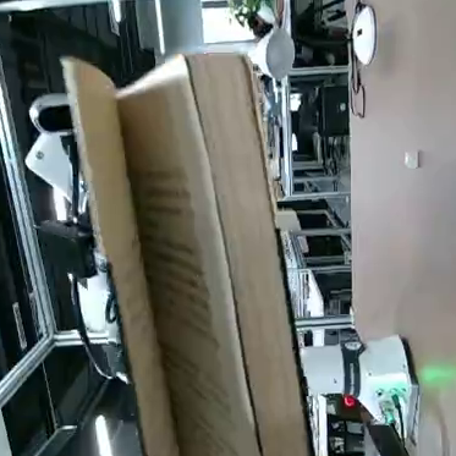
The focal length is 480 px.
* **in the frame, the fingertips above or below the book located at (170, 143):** below
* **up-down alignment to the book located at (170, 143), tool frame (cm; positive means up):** 9.1
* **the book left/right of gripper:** left
